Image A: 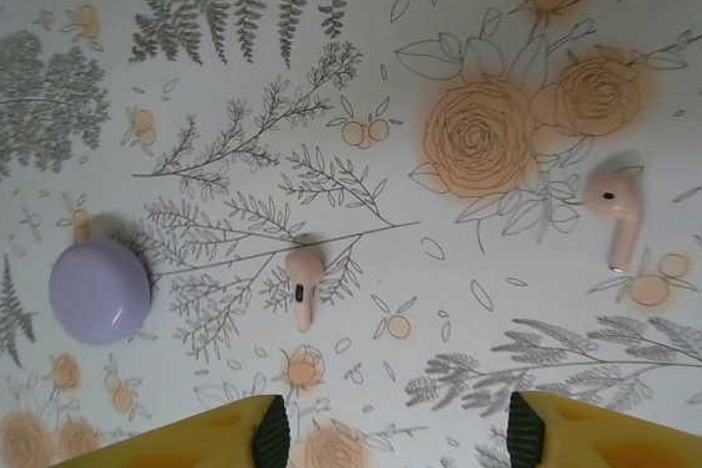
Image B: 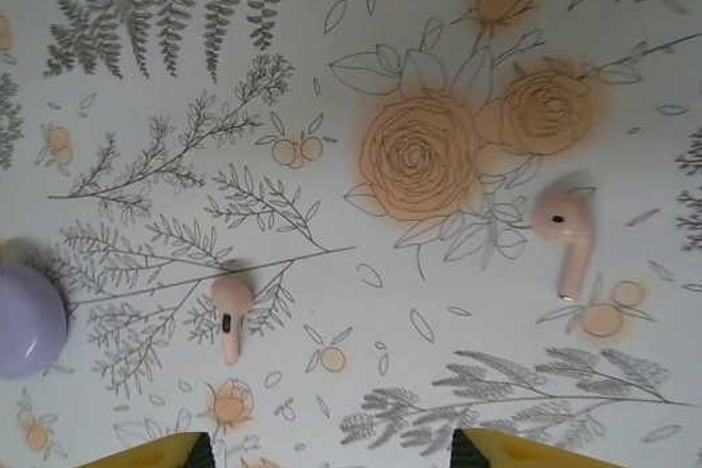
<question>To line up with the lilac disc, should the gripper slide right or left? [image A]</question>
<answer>left</answer>
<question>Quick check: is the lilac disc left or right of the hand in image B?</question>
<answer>left</answer>
